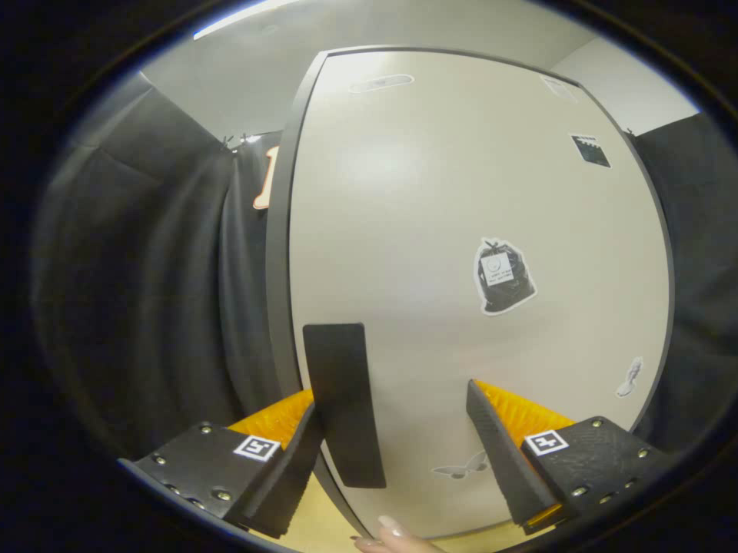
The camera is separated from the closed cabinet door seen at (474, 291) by 132 millimeters.
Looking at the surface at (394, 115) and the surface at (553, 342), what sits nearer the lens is the surface at (553, 342).
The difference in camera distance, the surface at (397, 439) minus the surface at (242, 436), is 60 millimeters.
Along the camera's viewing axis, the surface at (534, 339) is 123 millimeters out.
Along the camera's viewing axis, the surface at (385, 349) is 136 millimeters out.
